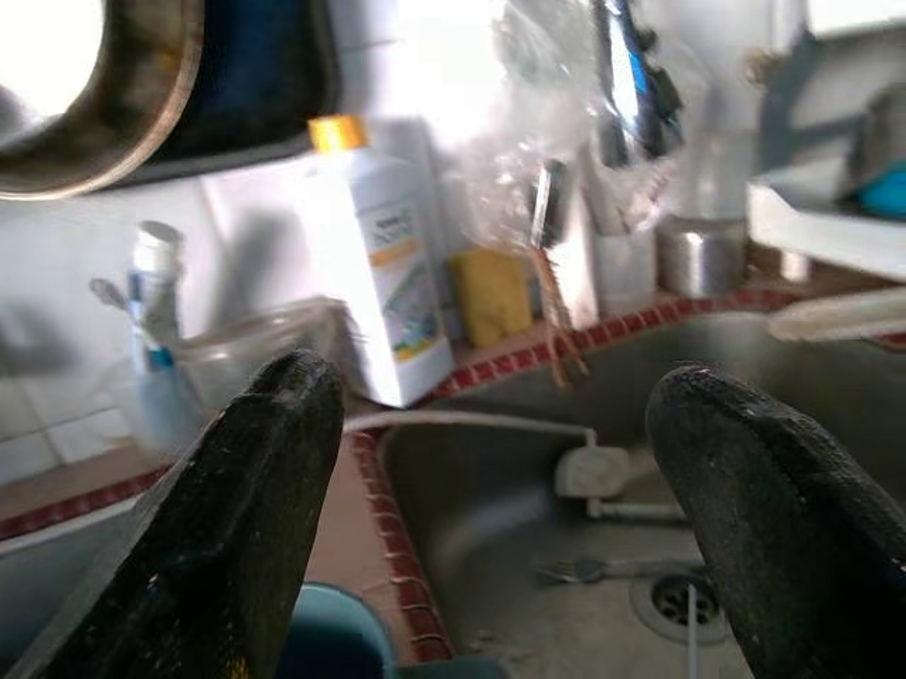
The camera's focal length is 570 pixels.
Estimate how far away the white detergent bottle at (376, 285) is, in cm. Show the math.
Actual size: about 22.9 cm
Edge pixels: (346, 116), (398, 406)
Size in the image = sqrt((398 - 346)^2 + (406 - 116)^2) = 295 px
Distance from the camera = focal length * actual size / size in the image = 570 * 22.9 / 295 = 44.2 cm
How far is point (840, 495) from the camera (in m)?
0.06
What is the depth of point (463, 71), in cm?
50.3
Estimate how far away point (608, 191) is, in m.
0.50
